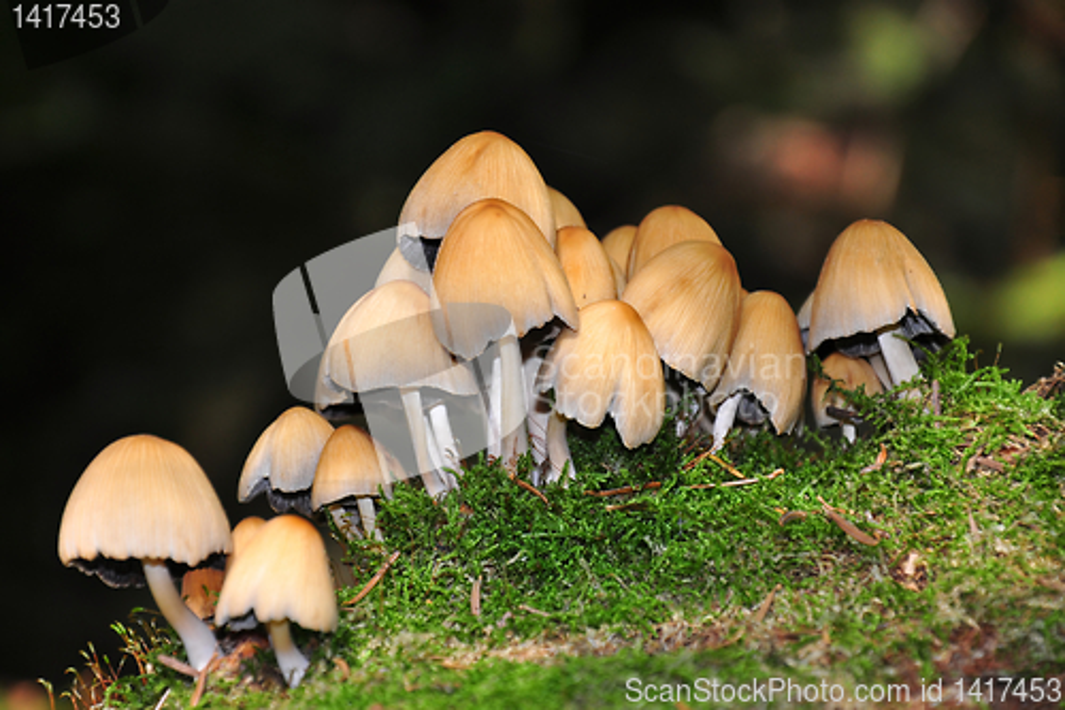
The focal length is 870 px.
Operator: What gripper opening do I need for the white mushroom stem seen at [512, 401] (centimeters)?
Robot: About 0.4 cm
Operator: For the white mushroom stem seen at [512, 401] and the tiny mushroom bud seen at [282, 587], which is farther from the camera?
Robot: The white mushroom stem
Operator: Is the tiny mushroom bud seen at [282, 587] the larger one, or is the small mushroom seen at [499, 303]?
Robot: The small mushroom
